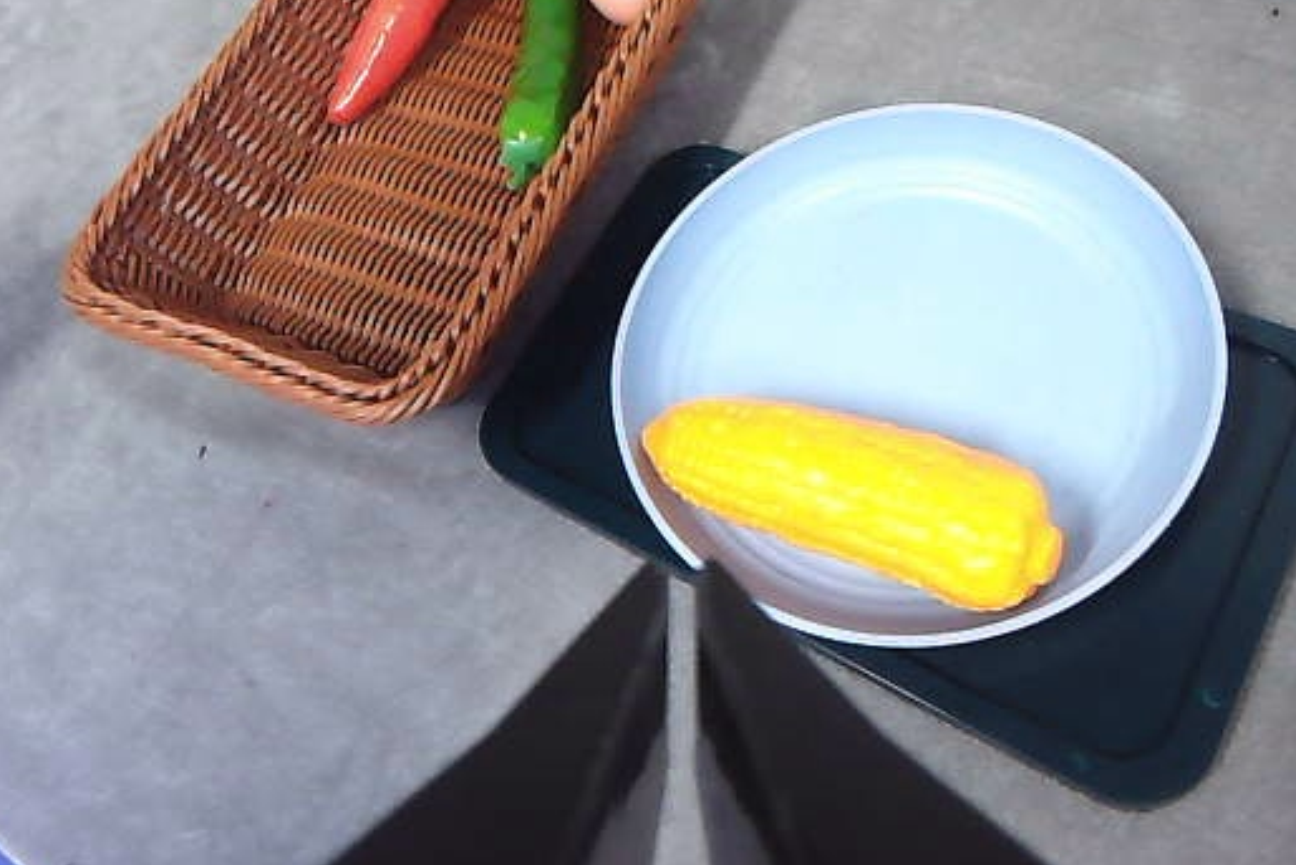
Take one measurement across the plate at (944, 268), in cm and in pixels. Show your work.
Physical size: about 19.7 cm
Edge pixels: (676, 218), (1167, 526)
Size in pixels = sqrt((1167 - 676)^2 + (526 - 218)^2) = 580 px
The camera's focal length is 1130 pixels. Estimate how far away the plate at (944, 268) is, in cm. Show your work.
Distance = focal length * physical size / size in pixels = 1130 * 19.7 / 580 = 38.4 cm
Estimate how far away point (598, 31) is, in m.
0.497
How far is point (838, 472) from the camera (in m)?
0.342
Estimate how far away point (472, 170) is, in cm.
49.2
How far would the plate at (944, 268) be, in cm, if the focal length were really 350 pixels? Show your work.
Distance = focal length * physical size / size in pixels = 350 * 19.7 / 580 = 11.9 cm
